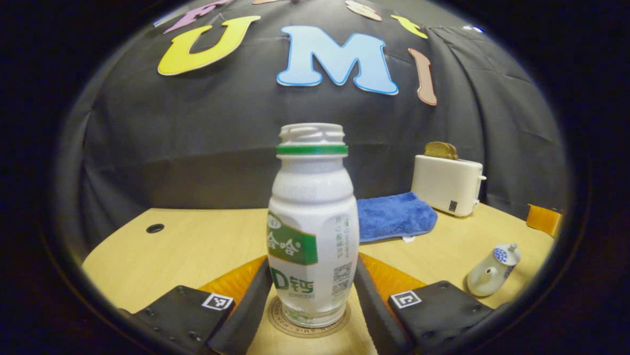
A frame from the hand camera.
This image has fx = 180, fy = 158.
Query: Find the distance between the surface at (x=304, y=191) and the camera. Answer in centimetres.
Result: About 8.1 cm
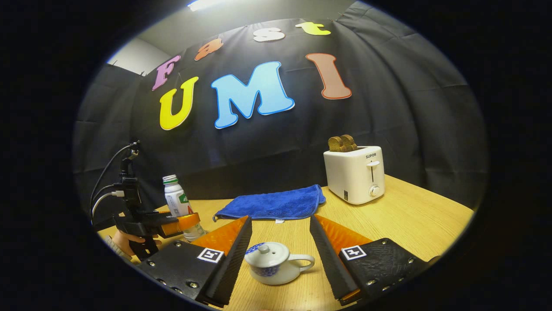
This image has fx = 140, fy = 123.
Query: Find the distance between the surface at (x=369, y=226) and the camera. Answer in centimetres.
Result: About 20.5 cm
